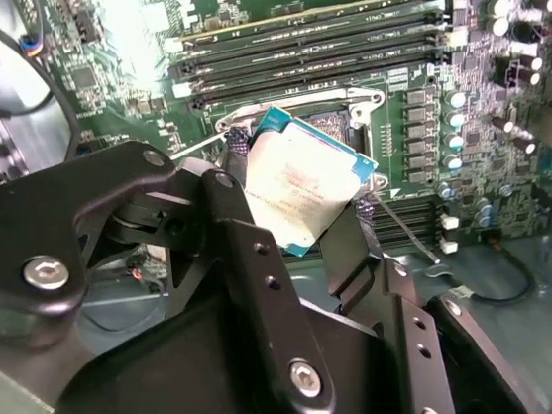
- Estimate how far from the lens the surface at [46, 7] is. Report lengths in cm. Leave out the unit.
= 21.2
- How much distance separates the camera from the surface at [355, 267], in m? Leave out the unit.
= 0.129
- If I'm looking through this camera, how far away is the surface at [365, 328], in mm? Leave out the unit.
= 93
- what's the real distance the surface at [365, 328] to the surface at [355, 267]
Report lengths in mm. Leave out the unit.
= 37
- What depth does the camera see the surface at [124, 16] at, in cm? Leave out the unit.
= 21.4
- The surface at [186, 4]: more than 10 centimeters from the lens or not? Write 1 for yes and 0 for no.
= 1
